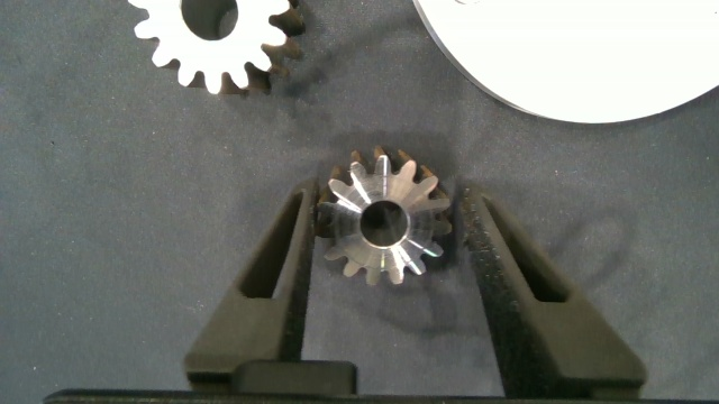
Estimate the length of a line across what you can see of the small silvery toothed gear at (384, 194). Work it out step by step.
Physical size ≈ 4.0 cm
Edges: (383, 150), (388, 272)
Size in pixels = √((388 - 383)² + (272 - 150)²) = 122 px
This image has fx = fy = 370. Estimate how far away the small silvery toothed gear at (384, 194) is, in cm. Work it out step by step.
Distance from the camera = focal length × physical size / size in pixels = 370 × 4.0 / 122 = 12.1 cm
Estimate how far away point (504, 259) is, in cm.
8.9
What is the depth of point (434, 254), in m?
0.121
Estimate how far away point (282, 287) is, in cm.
8.0
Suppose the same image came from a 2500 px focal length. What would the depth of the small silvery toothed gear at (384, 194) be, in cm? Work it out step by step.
Distance from the camera = focal length × physical size / size in pixels = 2500 × 4.0 / 122 = 82.0 cm
